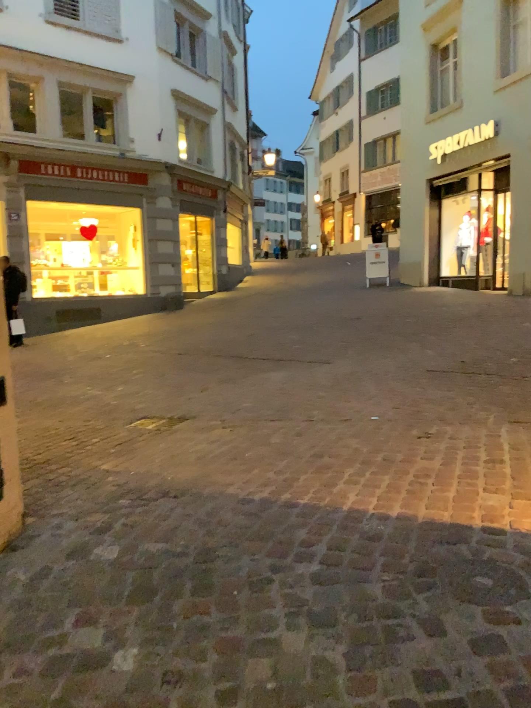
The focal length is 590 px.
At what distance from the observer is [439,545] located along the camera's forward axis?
2.30 metres

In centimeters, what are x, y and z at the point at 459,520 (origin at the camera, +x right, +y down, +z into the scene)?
(83, 74, 251)

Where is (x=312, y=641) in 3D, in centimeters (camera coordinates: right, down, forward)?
(15, 91, 180)

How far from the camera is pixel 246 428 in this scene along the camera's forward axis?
4.33m

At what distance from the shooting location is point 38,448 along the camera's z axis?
4.14 meters

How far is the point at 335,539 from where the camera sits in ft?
7.92

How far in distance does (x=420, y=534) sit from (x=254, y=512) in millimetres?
776

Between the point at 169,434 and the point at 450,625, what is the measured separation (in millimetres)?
2816

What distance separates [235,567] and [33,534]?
1.02 m

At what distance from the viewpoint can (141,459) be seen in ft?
12.3

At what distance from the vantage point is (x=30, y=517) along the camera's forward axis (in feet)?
9.31

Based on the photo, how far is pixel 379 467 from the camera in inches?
128

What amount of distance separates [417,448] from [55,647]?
7.64 ft

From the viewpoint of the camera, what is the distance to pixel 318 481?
3076 mm

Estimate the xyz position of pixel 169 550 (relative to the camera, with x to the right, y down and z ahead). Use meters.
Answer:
(-0.39, 0.84, 2.42)

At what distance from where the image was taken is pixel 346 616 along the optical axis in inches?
75.0

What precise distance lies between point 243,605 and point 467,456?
5.91 feet
